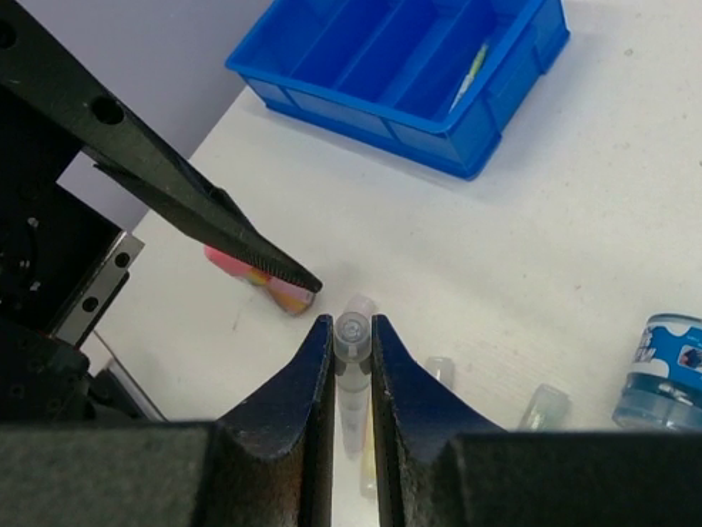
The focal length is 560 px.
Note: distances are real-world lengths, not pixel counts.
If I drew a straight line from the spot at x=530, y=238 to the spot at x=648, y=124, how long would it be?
139 mm
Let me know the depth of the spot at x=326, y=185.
613 mm
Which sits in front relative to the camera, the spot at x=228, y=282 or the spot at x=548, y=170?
the spot at x=548, y=170
